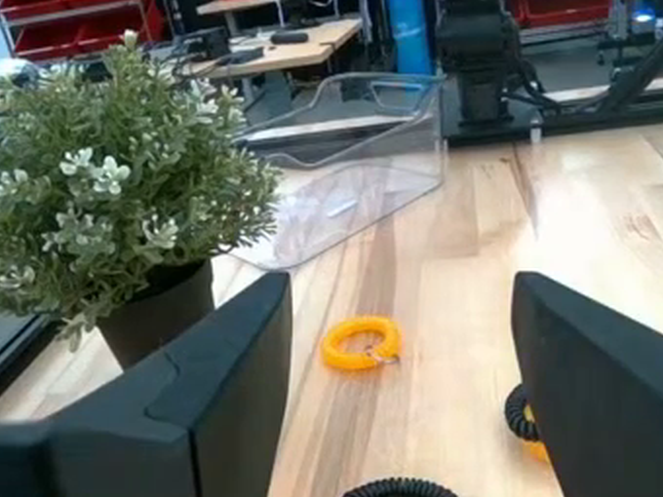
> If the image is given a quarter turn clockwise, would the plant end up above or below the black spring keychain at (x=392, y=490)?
Above.
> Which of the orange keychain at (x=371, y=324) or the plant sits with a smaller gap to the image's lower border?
The orange keychain.
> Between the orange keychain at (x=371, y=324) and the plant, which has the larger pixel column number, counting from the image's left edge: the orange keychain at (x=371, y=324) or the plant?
The orange keychain.
